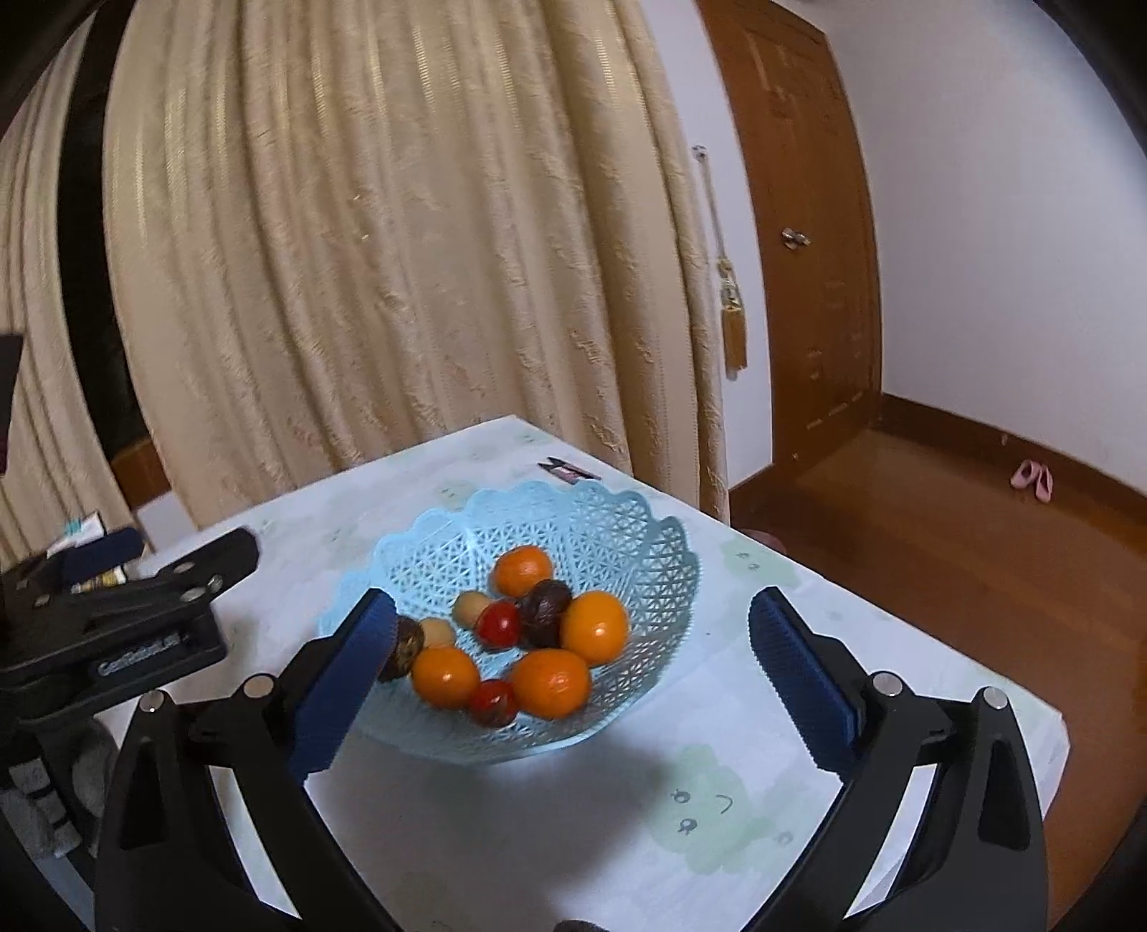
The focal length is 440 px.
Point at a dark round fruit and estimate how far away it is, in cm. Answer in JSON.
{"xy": [543, 606], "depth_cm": 22.8}
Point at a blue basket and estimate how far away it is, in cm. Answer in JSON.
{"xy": [607, 542], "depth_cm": 29.1}
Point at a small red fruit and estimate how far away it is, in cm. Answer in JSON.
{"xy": [492, 703], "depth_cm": 19.1}
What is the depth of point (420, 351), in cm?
70.1
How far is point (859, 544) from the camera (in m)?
1.264
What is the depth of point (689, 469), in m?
1.053
